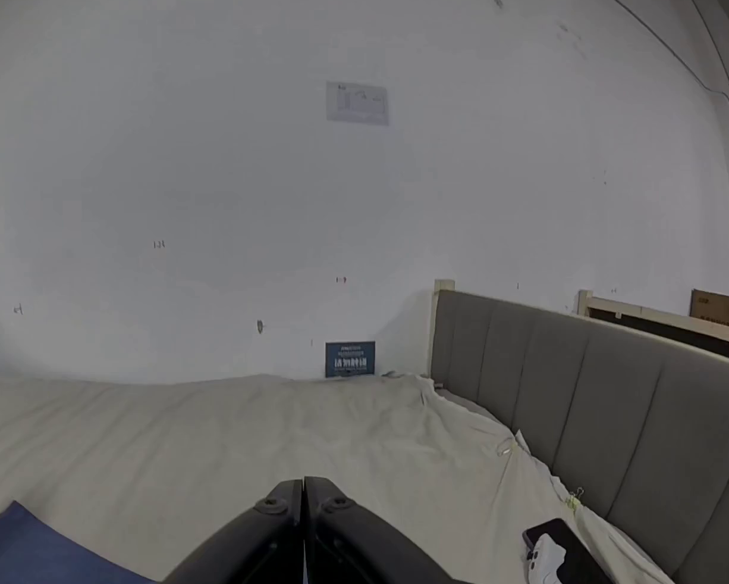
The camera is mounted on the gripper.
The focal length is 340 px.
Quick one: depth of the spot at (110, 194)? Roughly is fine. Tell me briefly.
90 centimeters.
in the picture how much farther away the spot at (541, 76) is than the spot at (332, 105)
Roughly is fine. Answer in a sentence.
The spot at (541, 76) is 21 centimeters farther back.
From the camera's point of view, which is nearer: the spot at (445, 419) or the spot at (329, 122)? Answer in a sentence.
The spot at (445, 419) is nearer.
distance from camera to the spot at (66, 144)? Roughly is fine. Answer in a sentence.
The spot at (66, 144) sits about 83 centimeters away.
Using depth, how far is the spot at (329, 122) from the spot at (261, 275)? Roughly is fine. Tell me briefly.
Straight line: 58 centimeters.
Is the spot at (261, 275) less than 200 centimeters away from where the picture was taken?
yes
